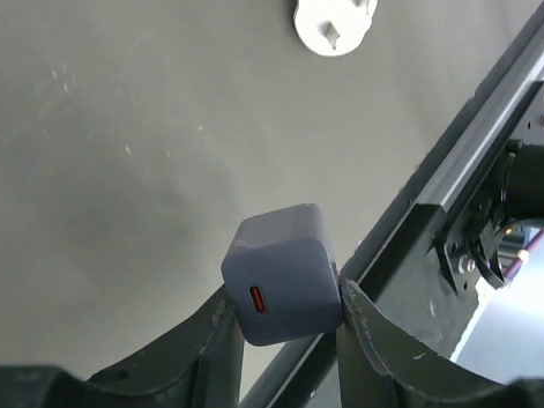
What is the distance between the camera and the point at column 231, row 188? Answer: About 183 millimetres.
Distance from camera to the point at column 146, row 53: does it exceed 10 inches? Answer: Nope.
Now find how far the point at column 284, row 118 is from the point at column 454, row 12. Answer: About 159 millimetres.
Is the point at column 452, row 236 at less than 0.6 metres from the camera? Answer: Yep.
